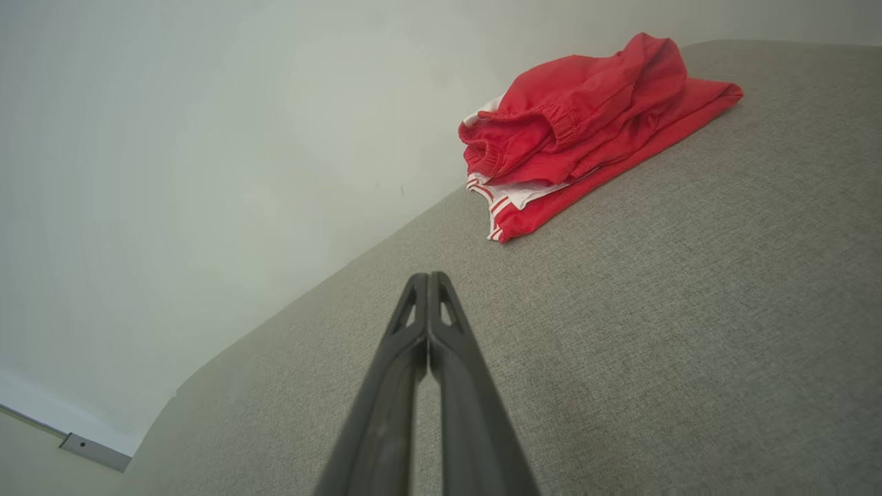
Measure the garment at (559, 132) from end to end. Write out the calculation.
Actual size: about 21.7 cm
Endpoints: (469, 189), (681, 57)
Apparent size = sqrt((681 - 469)^2 + (189 - 57)^2) = 250 px
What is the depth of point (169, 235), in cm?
60.3
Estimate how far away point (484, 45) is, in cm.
48.2
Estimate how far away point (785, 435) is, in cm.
11.9
